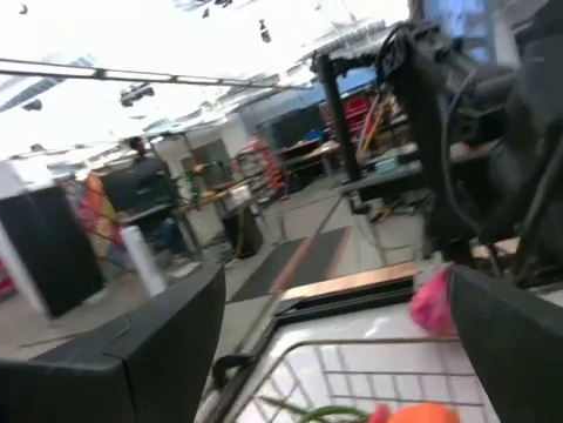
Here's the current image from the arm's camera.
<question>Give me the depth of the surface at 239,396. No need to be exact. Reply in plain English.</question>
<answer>Looking through the camera, the surface at 239,396 is about 585 mm away.</answer>
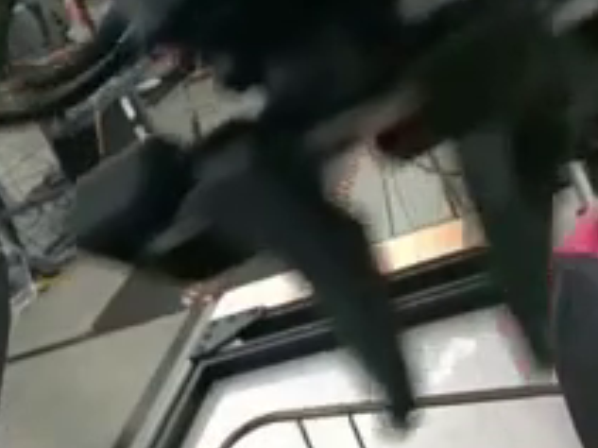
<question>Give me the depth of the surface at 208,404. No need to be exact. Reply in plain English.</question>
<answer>Looking through the camera, the surface at 208,404 is about 753 mm away.</answer>
